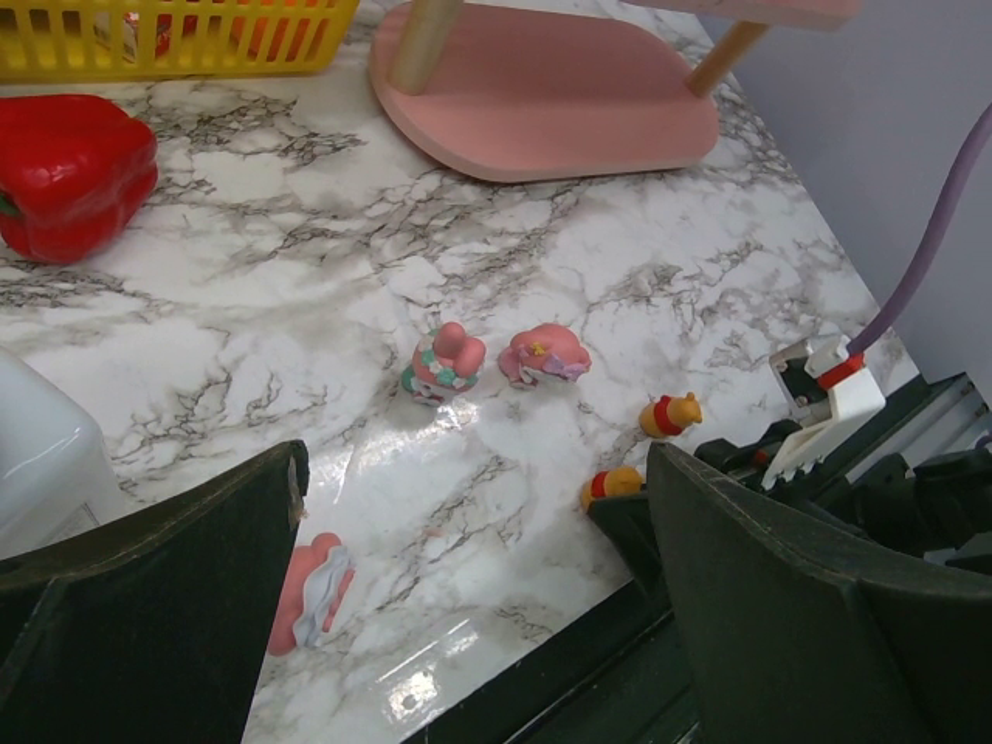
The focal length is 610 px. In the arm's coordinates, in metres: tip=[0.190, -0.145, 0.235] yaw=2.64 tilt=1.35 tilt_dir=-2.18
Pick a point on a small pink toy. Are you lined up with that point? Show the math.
Small pink toy: pixel (543, 355)
Going straight down, the gripper lands at: (331, 560)
Offset right in the picture ≈ 0.121 m
Offset up in the picture ≈ 0.139 m
Picture right, in the arm's axes = (cos(yaw), sin(yaw)) = (cos(2.64), sin(2.64)) = (-0.877, 0.481)
Picture up, in the arm's axes = (-sin(yaw), cos(yaw)) = (-0.481, -0.877)
Move = offset right × picture right + offset up × picture up = 0.121 × (-0.877, 0.481) + 0.139 × (-0.481, -0.877) = (-0.173, -0.064) m
New position = tip + move = (0.190, -0.145) + (-0.173, -0.064) = (0.017, -0.209) m
Length of the move = √((-0.173)² + (-0.064)²) = 0.184 m
Lined up (within 0.02 m)? 0.184 ≥ 0.02, so no
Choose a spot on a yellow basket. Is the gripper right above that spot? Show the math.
Yellow basket: pixel (53, 39)
Going straight down, the gripper lands at: (331, 560)
Offset right in the picture ≈ -0.187 m
Offset up in the picture ≈ 0.274 m
Picture right, in the arm's axes = (cos(yaw), sin(yaw)) = (cos(2.64), sin(2.64)) = (-0.877, 0.481)
Picture up, in the arm's axes = (-sin(yaw), cos(yaw)) = (-0.481, -0.877)
Move = offset right × picture right + offset up × picture up = -0.187 × (-0.877, 0.481) + 0.274 × (-0.481, -0.877) = (0.032, -0.330) m
New position = tip + move = (0.190, -0.145) + (0.032, -0.330) = (0.222, -0.475) m
Length of the move = √(0.032² + (-0.330)²) = 0.332 m
Lined up (within 0.02 m)? 0.332 ≥ 0.02, so no
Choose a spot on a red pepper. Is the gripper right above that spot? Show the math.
Red pepper: pixel (78, 161)
Going straight down, the gripper lands at: (331, 560)
Offset right in the picture ≈ -0.148 m
Offset up in the picture ≈ 0.178 m
Picture right, in the arm's axes = (cos(yaw), sin(yaw)) = (cos(2.64), sin(2.64)) = (-0.877, 0.481)
Picture up, in the arm's axes = (-sin(yaw), cos(yaw)) = (-0.481, -0.877)
Move = offset right × picture right + offset up × picture up = -0.148 × (-0.877, 0.481) + 0.178 × (-0.481, -0.877) = (0.044, -0.227) m
New position = tip + move = (0.190, -0.145) + (0.044, -0.227) = (0.234, -0.372) m
Length of the move = √(0.044² + (-0.227)²) = 0.231 m
Lined up (within 0.02 m)? 0.231 ≥ 0.02, so no
